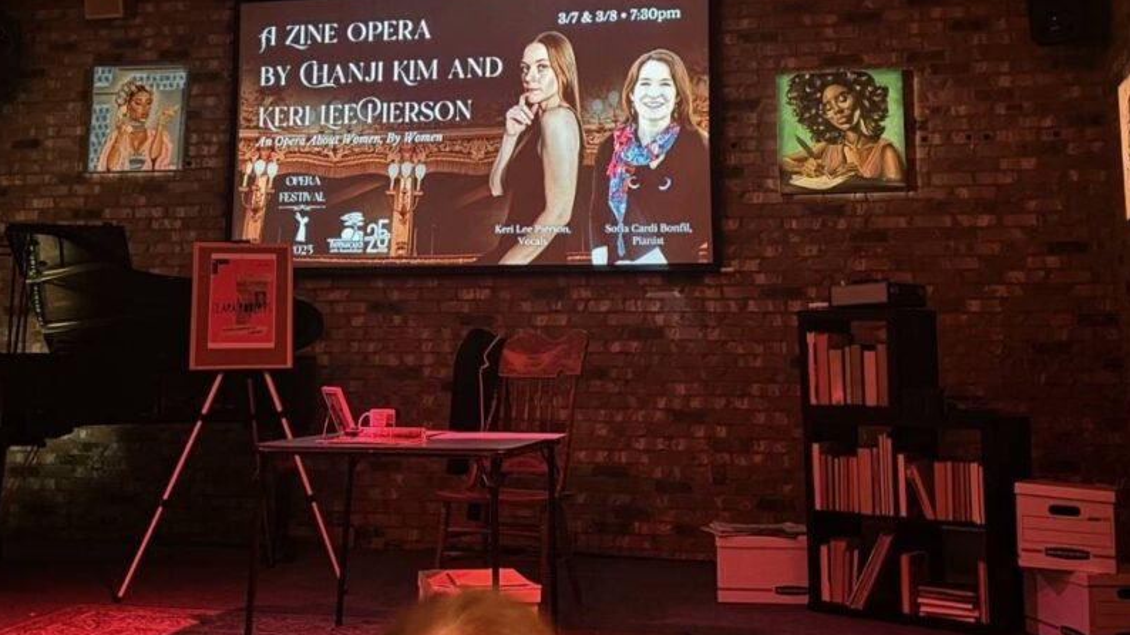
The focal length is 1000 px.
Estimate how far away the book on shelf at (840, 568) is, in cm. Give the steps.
Edges: (840, 538), (840, 605)
Real size ≈ 28.3 cm
Size in the image = 605 − 538 = 67 px
Distance = focal length × real size / size in the image = 1000 × 28.3 / 67 = 422.4 cm
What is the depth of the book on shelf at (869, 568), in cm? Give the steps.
Edges: (888, 533), (854, 611)
Real size ≈ 35.0 cm
Size in the image = √((888 − 854)² + (611 − 533)²) = 85 px
Distance = focal length × real size / size in the image = 1000 × 35.0 / 85 = 411.8 cm
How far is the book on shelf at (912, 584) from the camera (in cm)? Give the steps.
Edges: (912, 551), (912, 617)
Real size ≈ 26.6 cm
Size in the image = 617 − 551 = 66 px
Distance = focal length × real size / size in the image = 1000 × 26.6 / 66 = 403.0 cm
